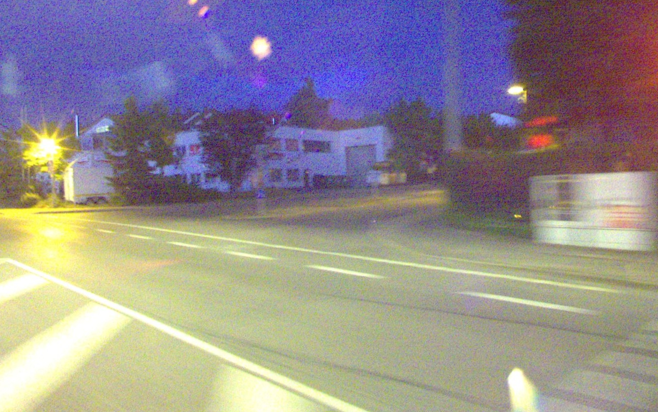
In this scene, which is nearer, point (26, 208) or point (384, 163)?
point (26, 208)

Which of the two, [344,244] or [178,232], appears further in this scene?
[178,232]

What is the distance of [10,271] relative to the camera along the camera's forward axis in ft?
32.5

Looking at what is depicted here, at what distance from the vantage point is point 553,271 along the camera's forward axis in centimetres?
835

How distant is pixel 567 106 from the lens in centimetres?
2132

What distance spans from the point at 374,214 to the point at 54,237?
12122 mm

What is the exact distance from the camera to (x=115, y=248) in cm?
1363

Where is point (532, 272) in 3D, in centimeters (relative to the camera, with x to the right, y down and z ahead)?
(340, 107, 859)

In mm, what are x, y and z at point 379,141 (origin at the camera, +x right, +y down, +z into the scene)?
(5625, -7024, 57439)

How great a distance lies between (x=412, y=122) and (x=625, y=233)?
153 feet

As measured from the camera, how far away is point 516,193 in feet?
41.2

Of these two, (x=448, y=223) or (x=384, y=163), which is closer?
(x=448, y=223)

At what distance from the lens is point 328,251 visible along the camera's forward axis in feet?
39.8

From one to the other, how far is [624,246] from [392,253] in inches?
181

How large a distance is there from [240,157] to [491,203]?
82.9 feet

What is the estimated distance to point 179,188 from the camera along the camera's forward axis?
33549mm

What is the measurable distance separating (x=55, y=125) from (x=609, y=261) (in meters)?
36.7

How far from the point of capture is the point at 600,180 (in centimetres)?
1005

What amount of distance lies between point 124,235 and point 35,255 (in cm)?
473

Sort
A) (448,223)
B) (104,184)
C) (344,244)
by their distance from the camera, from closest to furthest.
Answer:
(344,244) < (448,223) < (104,184)

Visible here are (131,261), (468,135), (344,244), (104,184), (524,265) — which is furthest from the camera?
(468,135)

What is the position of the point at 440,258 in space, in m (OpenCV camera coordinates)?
(2.25, 1.02, 10.39)

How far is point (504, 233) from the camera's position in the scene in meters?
12.3
